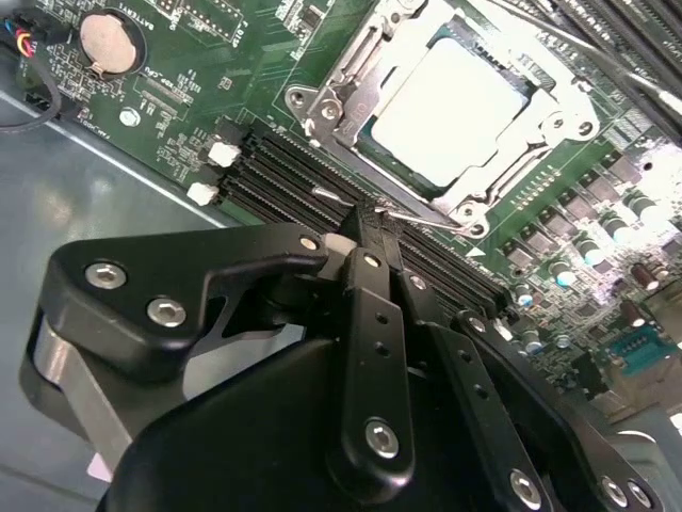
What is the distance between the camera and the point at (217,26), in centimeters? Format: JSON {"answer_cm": 14.9}
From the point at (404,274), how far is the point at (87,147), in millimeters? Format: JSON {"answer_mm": 140}
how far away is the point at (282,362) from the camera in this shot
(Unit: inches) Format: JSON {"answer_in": 3.0}
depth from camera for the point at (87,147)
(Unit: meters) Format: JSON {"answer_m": 0.172}
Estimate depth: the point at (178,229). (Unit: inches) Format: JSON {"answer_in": 7.1}
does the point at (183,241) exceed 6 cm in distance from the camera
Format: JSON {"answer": true}
